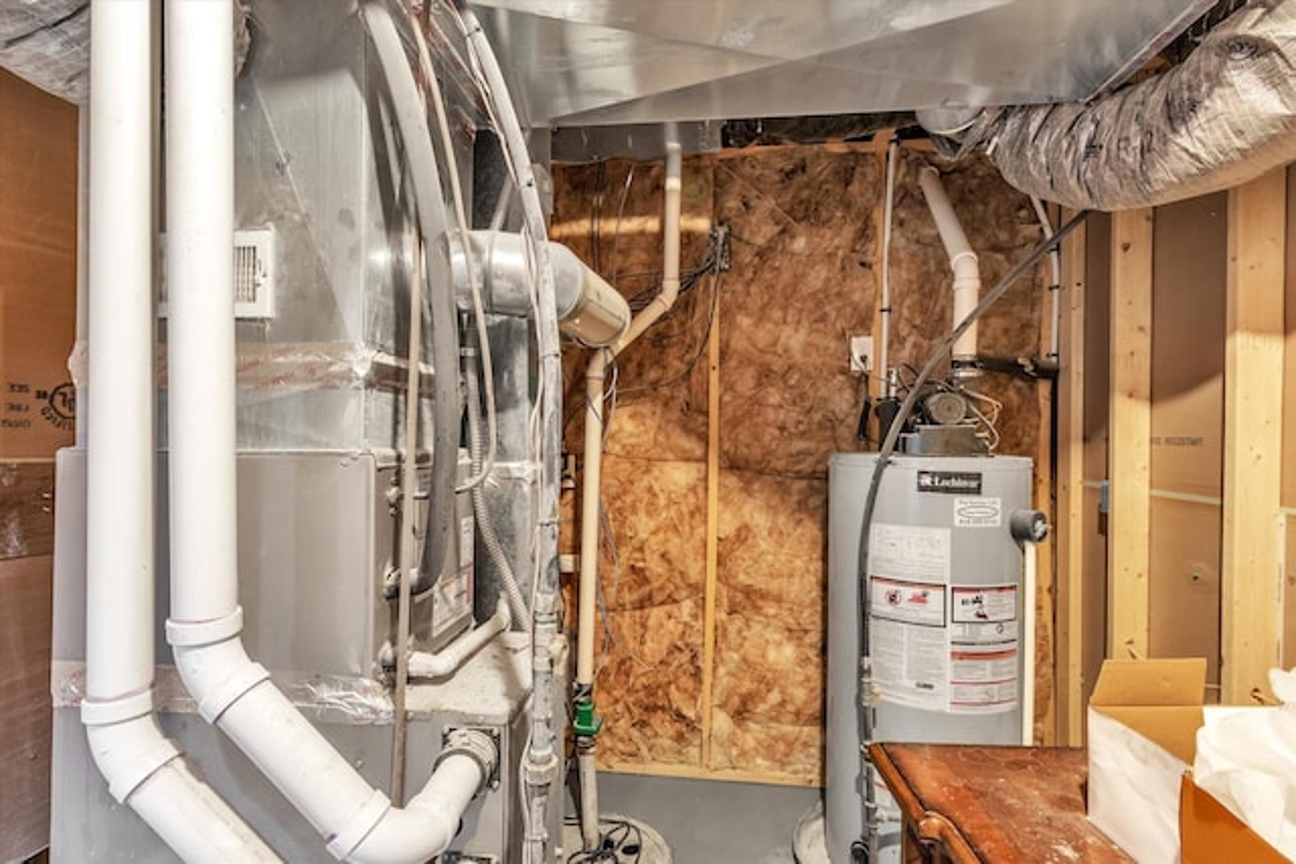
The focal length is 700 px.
<question>Could you tell me the width of the black electrical wire at (885, 460)? Answer in a sentence.</question>
<answer>The width of the black electrical wire at (885, 460) is 0.1 feet.</answer>
<question>I'd like the distance from the camera to the wooden stud at (1049, 545). Answer in a sentence.</question>
<answer>The camera sees the wooden stud at (1049, 545) at a depth of 7.0 feet.</answer>
<question>is the white pipe joint at (956, 264) over 0.1 feet wide
True or false?</question>
<answer>true</answer>
<question>Which is closer to the camera if you compare the wood framing at (1254, 438) and the white vent pipe at (594, 466)? Answer in a sentence.</question>
<answer>For the wood framing at (1254, 438) versus the white vent pipe at (594, 466), closer to the camera is the wood framing.</answer>
<question>Compute the real length of the white vent pipe at (594, 466). Answer in a sentence.</question>
<answer>End to end, the white vent pipe at (594, 466) spans about 6.8 feet.</answer>
<question>What's the end-to-end length of the white pipe joint at (956, 264)? Answer in a sentence.</question>
<answer>A ruler laid along the white pipe joint at (956, 264) would read about 1.8 feet.</answer>
